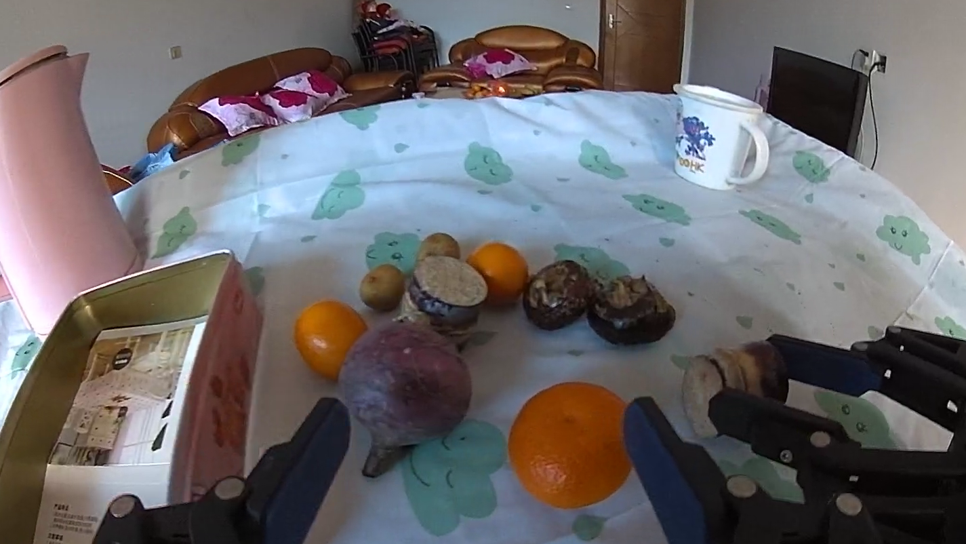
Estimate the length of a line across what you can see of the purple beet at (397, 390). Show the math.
Physical span: about 4.6 cm
Edge pixels: (363, 334), (427, 440)
Span in the image = sqrt((427 - 363)^2 + (440 - 334)^2) = 124 px
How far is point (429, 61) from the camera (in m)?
3.686
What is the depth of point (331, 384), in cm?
18.7
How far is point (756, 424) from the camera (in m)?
0.113
